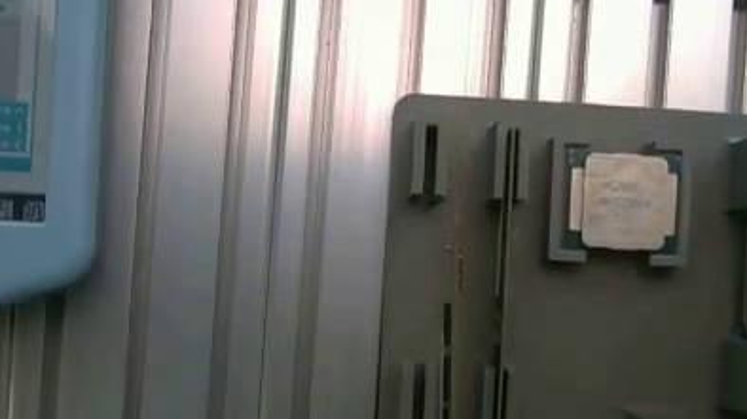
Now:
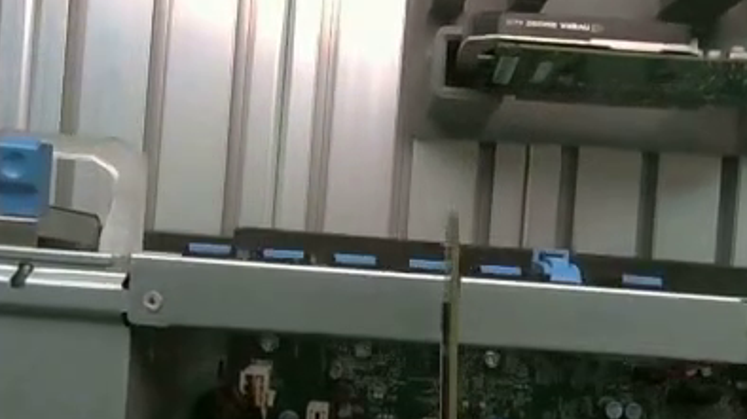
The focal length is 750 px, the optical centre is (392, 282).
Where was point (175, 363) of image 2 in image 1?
out of view
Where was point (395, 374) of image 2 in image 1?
out of view
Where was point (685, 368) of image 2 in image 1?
out of view
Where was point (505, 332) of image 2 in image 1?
out of view
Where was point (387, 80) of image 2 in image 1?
out of view
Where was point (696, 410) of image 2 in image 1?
out of view
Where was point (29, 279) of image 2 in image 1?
out of view
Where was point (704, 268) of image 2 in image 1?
out of view
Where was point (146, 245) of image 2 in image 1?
out of view
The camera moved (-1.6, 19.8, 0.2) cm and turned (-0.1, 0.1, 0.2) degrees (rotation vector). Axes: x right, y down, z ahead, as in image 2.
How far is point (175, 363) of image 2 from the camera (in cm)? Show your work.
In image 1: out of view, so can't triangulate
Estimated depth ≈ 23.8 cm
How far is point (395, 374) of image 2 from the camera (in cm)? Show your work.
In image 1: out of view, so can't triangulate
Estimated depth ≈ 33.9 cm
